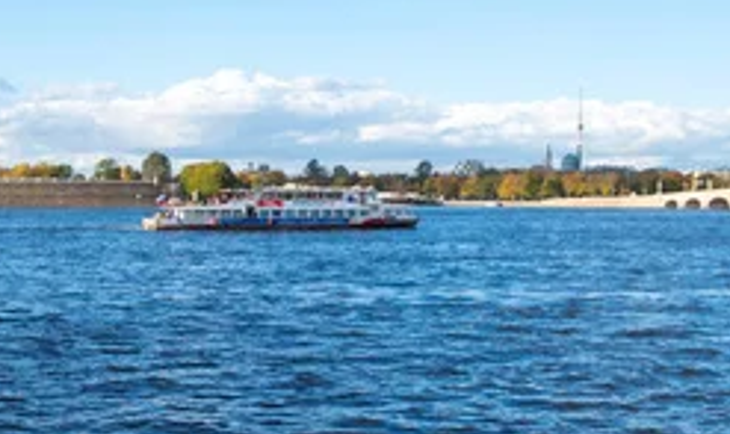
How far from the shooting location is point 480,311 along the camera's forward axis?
47.4 m

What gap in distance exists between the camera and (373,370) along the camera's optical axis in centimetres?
3097

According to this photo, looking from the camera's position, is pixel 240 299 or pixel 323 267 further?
pixel 323 267

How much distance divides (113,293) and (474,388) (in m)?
28.8

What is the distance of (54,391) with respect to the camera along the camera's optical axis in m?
26.8

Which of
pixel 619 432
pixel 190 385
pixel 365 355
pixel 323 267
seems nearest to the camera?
pixel 619 432

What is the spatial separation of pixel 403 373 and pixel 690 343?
36.8ft

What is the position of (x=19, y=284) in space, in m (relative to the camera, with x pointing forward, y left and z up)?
(58.51, 16.32, -3.25)

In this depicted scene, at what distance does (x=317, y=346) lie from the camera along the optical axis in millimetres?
35920

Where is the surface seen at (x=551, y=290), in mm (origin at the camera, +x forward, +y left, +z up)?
(57540, -8094, -3268)

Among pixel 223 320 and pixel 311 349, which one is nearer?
pixel 311 349

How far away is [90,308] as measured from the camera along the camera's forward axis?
1848 inches

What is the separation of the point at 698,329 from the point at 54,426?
83.2 feet

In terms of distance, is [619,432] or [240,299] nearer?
[619,432]

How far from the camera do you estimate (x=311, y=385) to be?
28408 millimetres

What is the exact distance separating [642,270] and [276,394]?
48.7 meters

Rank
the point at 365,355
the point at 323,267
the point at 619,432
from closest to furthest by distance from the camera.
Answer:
1. the point at 619,432
2. the point at 365,355
3. the point at 323,267

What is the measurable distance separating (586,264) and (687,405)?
52772 millimetres

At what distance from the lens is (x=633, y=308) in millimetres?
49145

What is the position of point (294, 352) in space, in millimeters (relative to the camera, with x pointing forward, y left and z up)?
(34426, 1944, -3692)

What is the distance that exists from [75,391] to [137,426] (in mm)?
4512

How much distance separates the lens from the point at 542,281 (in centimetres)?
6333

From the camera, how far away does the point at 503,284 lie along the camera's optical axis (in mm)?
61328
